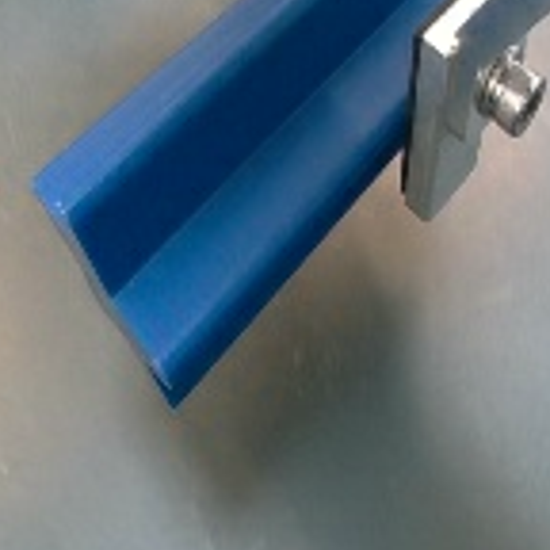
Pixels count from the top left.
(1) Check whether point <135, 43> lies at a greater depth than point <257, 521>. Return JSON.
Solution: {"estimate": true}
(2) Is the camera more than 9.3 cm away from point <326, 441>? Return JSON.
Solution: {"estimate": true}
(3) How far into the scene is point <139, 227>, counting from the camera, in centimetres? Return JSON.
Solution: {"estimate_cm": 10.7}
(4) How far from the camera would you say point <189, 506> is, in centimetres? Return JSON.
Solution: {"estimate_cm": 15.2}
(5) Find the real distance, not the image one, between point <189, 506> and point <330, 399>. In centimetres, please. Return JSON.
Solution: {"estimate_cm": 4.0}
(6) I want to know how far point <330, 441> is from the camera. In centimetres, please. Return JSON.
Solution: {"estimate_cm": 15.5}
